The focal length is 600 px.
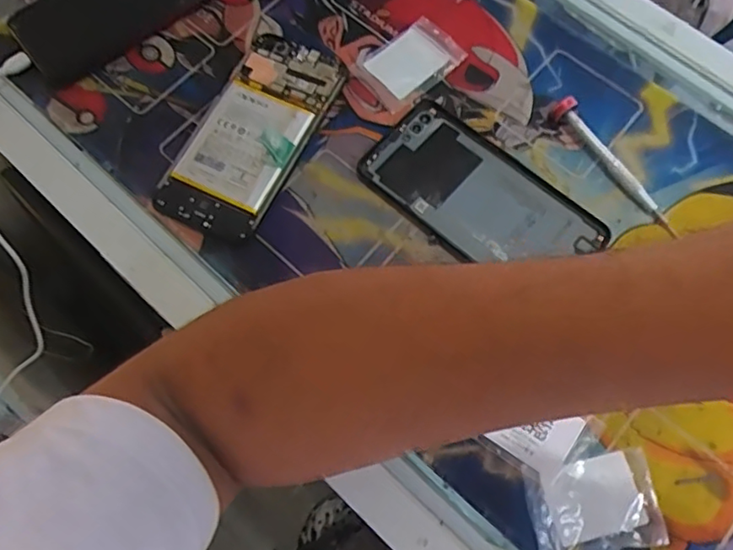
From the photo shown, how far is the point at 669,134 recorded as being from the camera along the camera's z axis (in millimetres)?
403

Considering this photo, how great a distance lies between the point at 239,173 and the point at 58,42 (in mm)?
166

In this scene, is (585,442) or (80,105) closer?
(585,442)

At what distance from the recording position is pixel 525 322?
0.580ft

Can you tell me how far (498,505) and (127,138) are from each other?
324mm

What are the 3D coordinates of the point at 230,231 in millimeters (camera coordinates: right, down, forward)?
(-85, -27, 374)

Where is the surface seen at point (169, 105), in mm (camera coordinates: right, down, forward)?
(-134, -115, 408)

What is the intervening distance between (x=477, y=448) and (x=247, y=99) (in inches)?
10.45

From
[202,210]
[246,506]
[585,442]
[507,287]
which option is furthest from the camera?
[246,506]

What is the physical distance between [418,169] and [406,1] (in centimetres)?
13.7

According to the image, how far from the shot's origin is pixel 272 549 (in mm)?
1251

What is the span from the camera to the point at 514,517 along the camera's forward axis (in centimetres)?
32.4

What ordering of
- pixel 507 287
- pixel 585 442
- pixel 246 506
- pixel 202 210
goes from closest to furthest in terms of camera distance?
pixel 507 287
pixel 585 442
pixel 202 210
pixel 246 506

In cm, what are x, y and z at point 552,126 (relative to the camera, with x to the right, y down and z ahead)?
(12.5, -10.1, 40.4)

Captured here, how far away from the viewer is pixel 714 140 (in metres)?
0.400

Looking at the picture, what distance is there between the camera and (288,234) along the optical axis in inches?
15.05

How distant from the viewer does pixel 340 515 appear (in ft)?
4.149

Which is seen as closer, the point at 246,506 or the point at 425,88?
the point at 425,88

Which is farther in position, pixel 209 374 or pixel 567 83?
pixel 567 83

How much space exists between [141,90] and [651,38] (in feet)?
1.202

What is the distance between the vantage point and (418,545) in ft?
1.064

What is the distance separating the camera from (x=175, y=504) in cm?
21.8

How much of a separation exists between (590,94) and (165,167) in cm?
29.1
